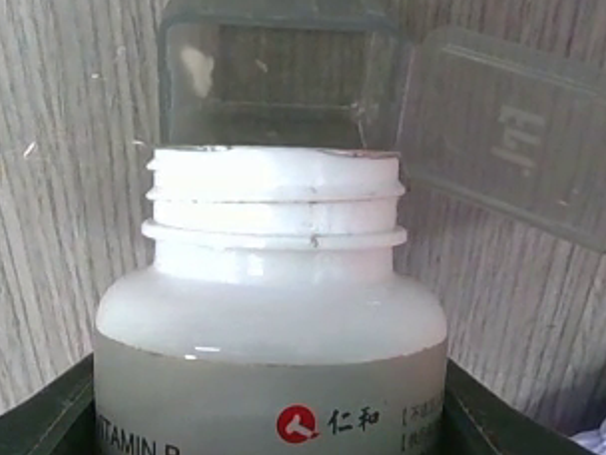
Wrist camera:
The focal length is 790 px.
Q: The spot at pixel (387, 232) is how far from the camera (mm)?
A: 103 mm
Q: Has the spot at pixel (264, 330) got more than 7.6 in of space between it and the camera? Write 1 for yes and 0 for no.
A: 0
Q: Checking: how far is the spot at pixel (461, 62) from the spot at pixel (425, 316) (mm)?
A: 41 mm
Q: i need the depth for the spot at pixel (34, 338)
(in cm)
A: 18.3 cm
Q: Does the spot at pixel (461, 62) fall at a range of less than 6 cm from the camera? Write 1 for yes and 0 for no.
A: 0
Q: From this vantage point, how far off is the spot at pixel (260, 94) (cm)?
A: 14.7 cm
